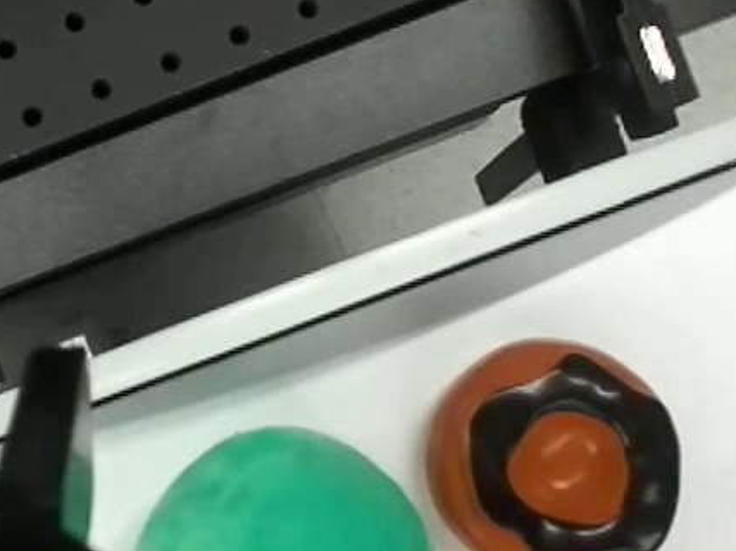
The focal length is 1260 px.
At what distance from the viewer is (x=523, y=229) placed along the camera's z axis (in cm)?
28.5

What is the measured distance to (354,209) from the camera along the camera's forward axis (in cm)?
113.2

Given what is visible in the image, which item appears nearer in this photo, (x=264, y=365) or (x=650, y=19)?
(x=264, y=365)

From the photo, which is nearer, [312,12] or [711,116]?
[312,12]

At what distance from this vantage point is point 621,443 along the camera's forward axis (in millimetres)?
314

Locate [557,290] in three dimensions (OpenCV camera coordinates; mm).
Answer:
(49, 4, 341)

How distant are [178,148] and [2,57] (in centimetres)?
6.9

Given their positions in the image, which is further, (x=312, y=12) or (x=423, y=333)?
(x=312, y=12)

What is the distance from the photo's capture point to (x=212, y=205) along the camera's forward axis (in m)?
0.438

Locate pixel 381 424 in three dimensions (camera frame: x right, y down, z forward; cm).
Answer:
(0.3, 3.9, 33.2)

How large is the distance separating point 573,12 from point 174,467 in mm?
230

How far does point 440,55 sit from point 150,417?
0.189m

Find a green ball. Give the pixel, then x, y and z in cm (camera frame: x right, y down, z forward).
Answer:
(286,539), at (-1.8, 5.6, 26.9)

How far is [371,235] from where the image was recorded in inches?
44.64

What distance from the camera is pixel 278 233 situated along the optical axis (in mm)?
1109

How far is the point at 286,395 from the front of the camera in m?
0.330

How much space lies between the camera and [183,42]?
1.408 feet
